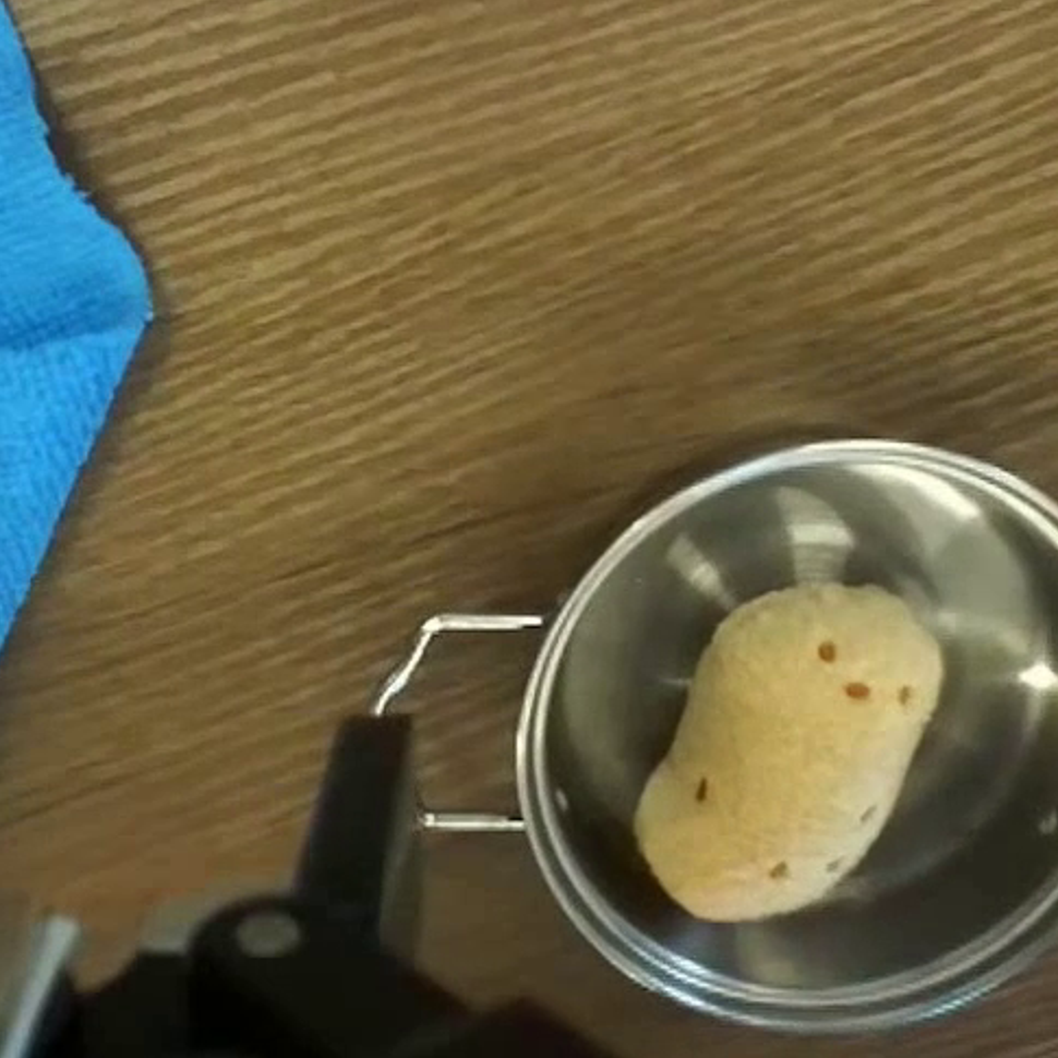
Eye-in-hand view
Q1. How long is the light brown plushy in actual size? (in cm)
A1. about 6.2 cm

Q2. What does the light brown plushy measure across? (in cm)
A2. about 3.8 cm

Q3. Camera distance of the small steel pot? (in cm)
A3. about 27.2 cm

